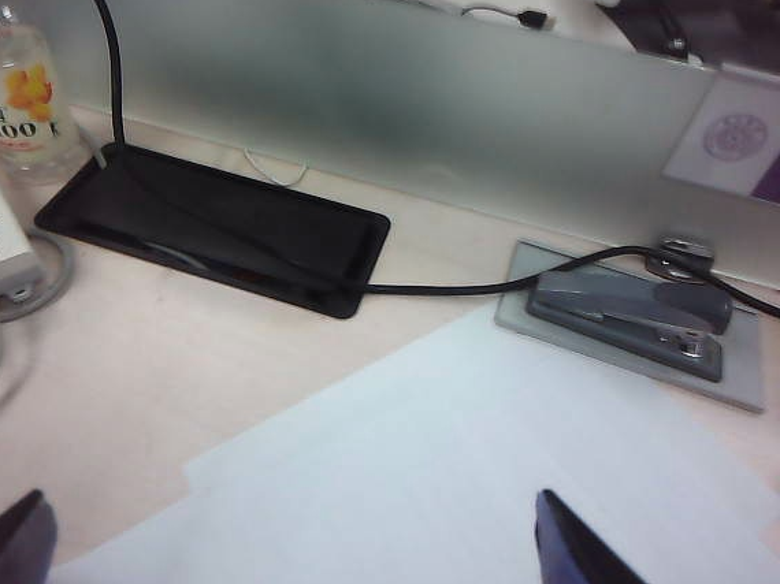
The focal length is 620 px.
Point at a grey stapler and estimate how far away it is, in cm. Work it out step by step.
Location: (665, 322)
Opposite edges: (621, 348), (646, 281)
Apparent size = √((646 - 621)² + (348 - 281)²) = 72 px
True size ≈ 5.0 cm
Depth = focal length × true size / apparent size = 620 × 5.0 / 72 = 43.1 cm
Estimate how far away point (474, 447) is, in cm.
38.3
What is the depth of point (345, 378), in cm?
41.0
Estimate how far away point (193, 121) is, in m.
0.564
